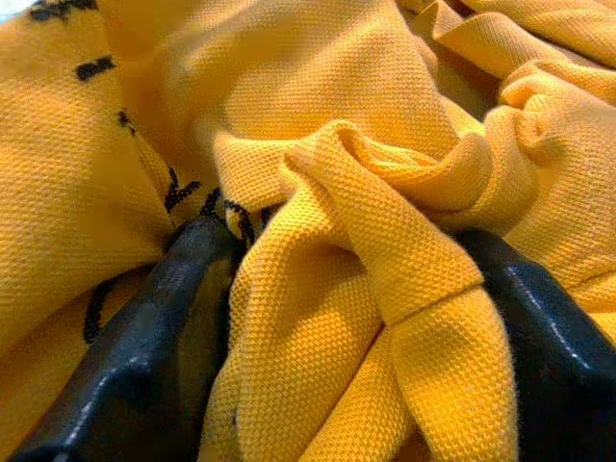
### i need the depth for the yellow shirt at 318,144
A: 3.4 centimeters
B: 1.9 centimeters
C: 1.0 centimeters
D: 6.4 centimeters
D

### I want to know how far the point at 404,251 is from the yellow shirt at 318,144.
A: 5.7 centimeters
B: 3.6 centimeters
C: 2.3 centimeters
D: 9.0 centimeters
C

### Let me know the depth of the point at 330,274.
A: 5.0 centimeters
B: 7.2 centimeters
B

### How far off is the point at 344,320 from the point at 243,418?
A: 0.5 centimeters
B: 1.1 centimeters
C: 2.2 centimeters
C

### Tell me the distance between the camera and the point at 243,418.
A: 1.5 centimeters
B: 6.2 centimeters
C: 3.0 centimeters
B

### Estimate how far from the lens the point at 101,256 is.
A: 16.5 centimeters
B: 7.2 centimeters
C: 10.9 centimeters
B

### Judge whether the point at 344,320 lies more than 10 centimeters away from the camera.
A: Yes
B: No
B

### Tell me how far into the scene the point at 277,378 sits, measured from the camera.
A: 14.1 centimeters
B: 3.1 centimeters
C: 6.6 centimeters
C

